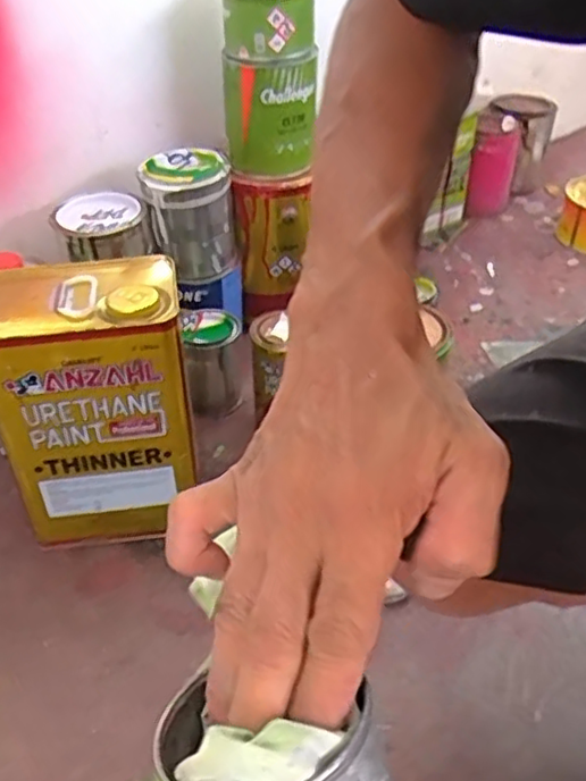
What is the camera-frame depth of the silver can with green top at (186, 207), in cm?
81.8
